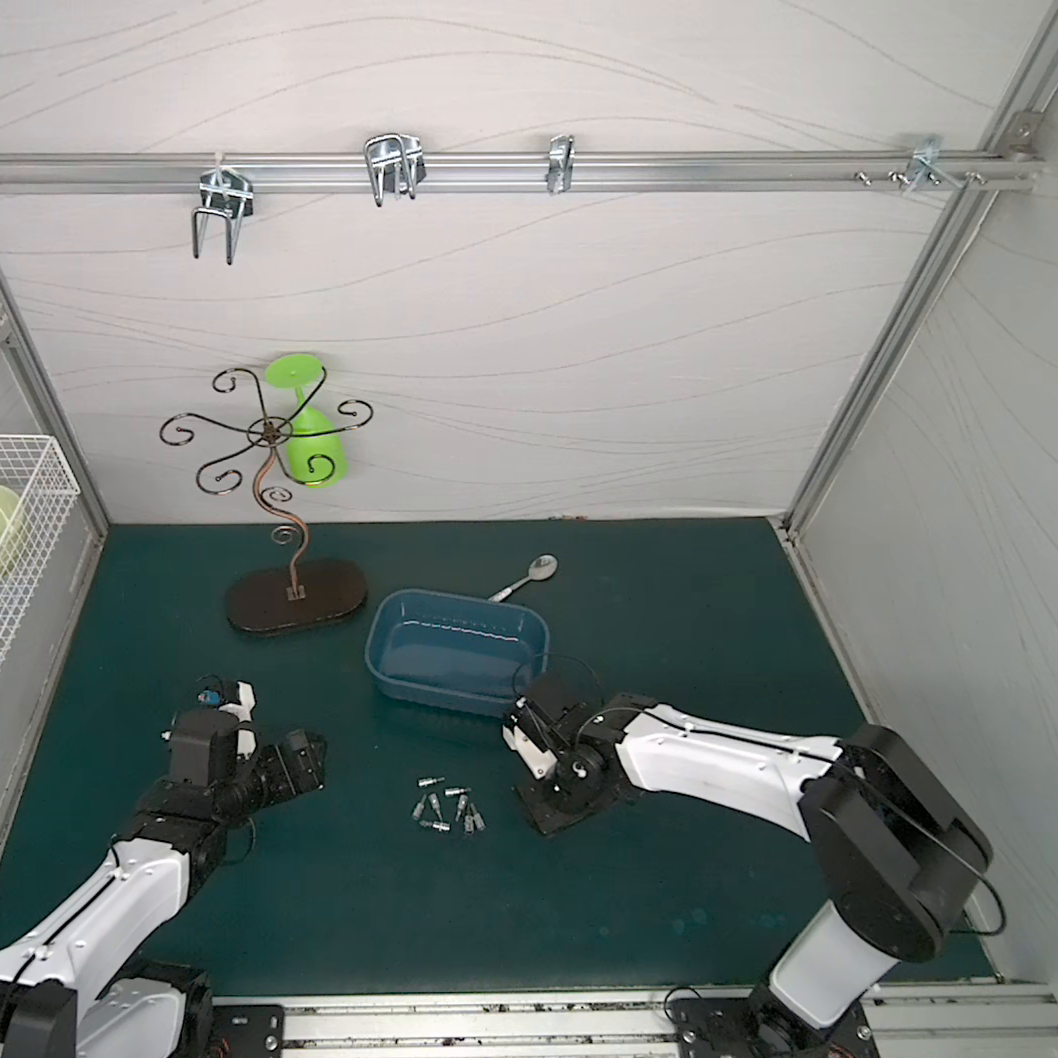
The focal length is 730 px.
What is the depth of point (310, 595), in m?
1.120
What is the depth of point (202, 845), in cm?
64.0
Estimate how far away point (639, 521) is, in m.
1.259
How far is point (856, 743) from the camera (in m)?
0.509
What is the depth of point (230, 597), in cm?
111.9
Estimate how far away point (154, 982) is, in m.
0.650
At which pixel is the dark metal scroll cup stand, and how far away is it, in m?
(268, 606), 1.093 m
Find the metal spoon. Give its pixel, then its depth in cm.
(543, 566), 116.3 cm
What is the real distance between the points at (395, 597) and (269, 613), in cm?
20.0
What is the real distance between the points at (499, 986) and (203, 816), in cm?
37.2
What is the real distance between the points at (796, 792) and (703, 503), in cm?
82.8
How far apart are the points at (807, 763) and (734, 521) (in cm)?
82.2
